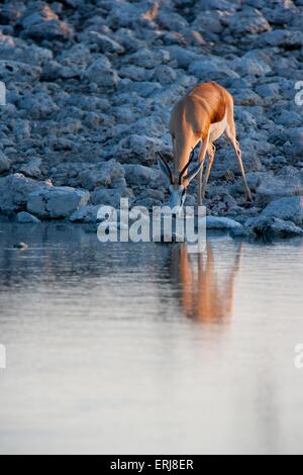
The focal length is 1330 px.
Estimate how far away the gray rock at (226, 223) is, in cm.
1399.6
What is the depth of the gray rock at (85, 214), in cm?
1448.4
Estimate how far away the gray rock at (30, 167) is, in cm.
1621.9
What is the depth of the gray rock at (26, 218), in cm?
1471.9
